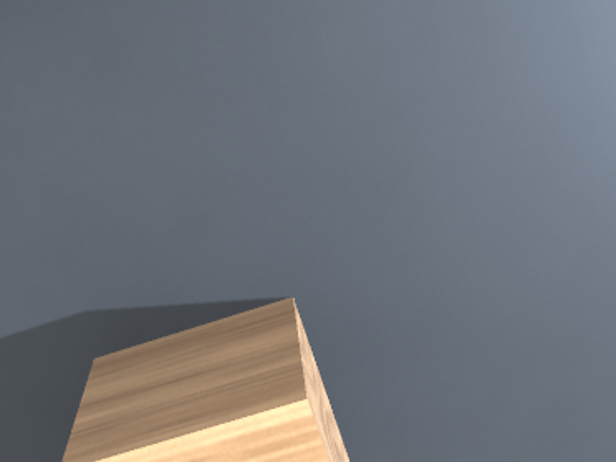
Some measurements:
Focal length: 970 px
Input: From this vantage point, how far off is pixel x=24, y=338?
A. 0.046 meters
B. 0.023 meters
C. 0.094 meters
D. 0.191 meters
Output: D
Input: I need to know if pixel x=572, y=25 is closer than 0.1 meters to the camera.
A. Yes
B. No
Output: B
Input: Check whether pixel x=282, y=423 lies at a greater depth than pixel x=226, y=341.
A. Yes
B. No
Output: B
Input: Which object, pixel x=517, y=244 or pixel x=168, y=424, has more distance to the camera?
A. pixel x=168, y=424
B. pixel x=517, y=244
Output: B
